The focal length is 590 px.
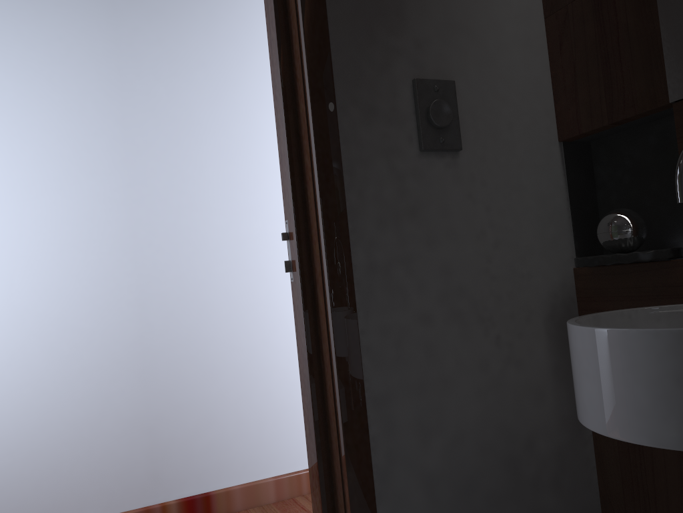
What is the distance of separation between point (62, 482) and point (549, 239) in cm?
211

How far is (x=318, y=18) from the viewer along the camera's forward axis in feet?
4.09

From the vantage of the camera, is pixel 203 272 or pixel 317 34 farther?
pixel 203 272

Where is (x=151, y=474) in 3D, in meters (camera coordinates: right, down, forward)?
(-0.81, 0.93, 2.52)

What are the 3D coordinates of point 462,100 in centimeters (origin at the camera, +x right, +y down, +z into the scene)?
(28, -36, 138)

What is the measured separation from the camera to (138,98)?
2.63 metres

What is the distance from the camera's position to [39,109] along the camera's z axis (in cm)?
246

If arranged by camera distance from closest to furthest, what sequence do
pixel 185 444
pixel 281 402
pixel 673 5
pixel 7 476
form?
1. pixel 673 5
2. pixel 7 476
3. pixel 185 444
4. pixel 281 402

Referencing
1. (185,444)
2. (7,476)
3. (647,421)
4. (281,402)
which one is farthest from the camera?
(281,402)

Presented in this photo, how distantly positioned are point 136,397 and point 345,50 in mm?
1855

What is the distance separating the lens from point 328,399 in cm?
124

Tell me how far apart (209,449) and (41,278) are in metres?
1.02

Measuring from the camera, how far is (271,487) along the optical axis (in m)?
2.70

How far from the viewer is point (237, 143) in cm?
279

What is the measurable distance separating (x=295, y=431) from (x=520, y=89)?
6.35 ft

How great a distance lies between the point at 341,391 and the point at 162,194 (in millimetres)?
1731

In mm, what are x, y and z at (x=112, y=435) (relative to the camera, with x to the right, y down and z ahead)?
(-958, 746, 2474)

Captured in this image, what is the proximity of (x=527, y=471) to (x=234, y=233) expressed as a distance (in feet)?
5.81

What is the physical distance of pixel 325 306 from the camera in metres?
1.23

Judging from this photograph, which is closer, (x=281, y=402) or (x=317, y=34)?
(x=317, y=34)

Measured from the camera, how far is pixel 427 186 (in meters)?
1.32

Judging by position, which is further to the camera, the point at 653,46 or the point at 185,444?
the point at 185,444

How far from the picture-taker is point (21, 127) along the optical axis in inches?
95.6
